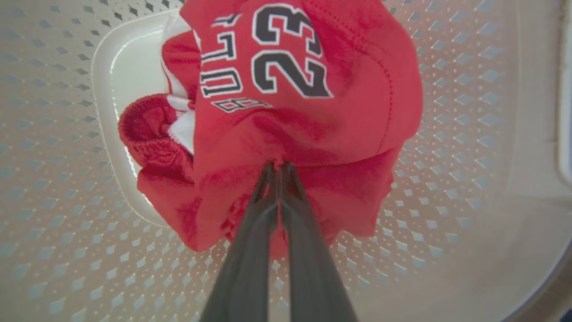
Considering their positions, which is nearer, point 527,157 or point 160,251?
point 527,157

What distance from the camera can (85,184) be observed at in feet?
0.51

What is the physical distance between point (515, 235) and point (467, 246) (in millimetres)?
27

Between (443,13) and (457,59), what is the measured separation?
0.109 ft

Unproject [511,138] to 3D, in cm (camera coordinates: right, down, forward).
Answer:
(13.5, -0.9, 12.5)

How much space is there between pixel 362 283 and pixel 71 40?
0.25 m

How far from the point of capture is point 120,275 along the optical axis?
0.478 ft

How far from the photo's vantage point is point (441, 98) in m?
0.17

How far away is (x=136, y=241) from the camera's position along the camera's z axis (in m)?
0.17

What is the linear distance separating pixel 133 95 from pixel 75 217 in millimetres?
100

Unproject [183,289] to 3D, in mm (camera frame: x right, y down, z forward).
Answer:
(-68, 92, 148)

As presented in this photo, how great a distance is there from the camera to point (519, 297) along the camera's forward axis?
101mm

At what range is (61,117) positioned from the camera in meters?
0.14

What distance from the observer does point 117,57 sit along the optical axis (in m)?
0.18

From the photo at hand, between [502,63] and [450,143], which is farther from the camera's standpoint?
[450,143]

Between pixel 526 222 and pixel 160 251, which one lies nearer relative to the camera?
pixel 526 222

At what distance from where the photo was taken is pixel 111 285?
0.451 ft
